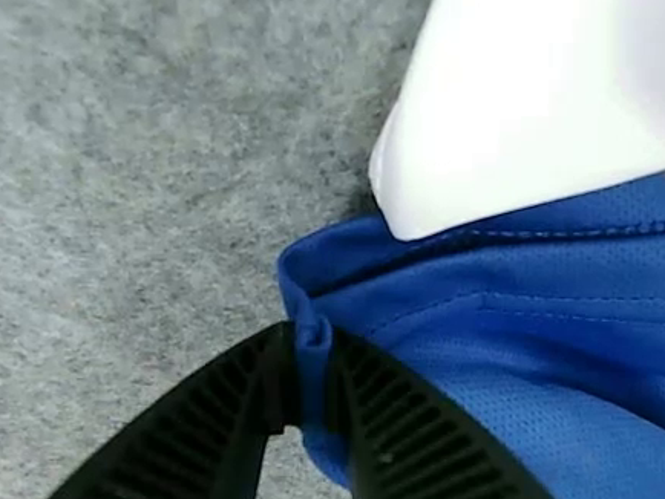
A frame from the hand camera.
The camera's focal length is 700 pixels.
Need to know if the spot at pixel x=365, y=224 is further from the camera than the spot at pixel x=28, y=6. yes
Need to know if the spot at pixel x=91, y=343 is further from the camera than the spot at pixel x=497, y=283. yes
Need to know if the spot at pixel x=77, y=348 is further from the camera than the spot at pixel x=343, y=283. yes
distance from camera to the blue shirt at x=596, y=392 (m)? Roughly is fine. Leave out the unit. 0.16
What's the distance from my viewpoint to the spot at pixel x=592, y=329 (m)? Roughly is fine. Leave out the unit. 0.15
